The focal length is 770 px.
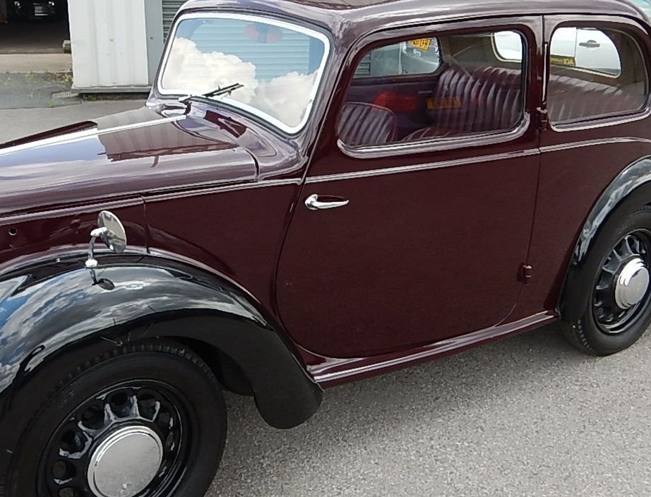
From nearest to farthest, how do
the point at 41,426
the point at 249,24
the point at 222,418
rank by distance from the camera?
the point at 41,426 → the point at 222,418 → the point at 249,24

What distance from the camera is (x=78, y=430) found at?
240 centimetres

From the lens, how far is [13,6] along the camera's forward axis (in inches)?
992

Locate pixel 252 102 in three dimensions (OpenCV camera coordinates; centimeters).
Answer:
(-29, -58, 303)

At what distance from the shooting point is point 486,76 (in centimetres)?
333

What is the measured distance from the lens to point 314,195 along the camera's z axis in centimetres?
277

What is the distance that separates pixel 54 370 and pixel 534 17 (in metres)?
2.30

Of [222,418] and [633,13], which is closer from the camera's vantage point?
[222,418]

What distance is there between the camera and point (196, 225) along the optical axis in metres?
2.62

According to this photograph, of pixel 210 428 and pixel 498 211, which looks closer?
pixel 210 428

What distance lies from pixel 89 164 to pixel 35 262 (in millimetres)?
405

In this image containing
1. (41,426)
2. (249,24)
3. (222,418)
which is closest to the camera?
(41,426)

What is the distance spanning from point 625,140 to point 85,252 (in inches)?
99.7

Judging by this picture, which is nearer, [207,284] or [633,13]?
[207,284]

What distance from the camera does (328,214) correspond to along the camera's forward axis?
2.83 metres

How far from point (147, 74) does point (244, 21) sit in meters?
6.82

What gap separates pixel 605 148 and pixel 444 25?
3.59 ft

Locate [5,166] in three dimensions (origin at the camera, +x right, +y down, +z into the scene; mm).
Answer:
(-1100, -280, 2617)

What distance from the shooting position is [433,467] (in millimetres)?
3042

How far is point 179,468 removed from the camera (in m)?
2.64

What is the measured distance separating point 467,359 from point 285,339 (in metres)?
1.38

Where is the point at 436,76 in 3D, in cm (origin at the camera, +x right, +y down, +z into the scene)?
(49, -77, 350)

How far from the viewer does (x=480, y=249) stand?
3.26 m
